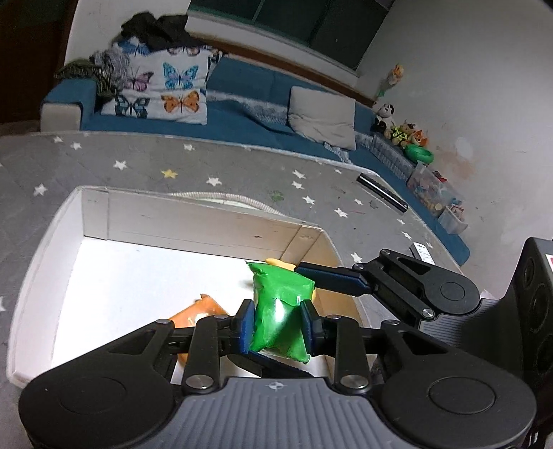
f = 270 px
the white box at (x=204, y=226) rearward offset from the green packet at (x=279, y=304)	5.0 inches.
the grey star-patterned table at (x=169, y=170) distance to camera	15.5 inches.
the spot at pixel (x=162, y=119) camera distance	48.5 inches.
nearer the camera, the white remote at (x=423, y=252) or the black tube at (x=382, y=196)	The white remote.
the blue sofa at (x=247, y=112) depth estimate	65.9 inches.
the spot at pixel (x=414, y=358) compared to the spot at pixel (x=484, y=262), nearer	The spot at pixel (x=414, y=358).
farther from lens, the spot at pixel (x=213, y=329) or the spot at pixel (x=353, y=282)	The spot at pixel (x=353, y=282).
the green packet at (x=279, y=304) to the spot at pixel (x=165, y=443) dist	4.4 inches.
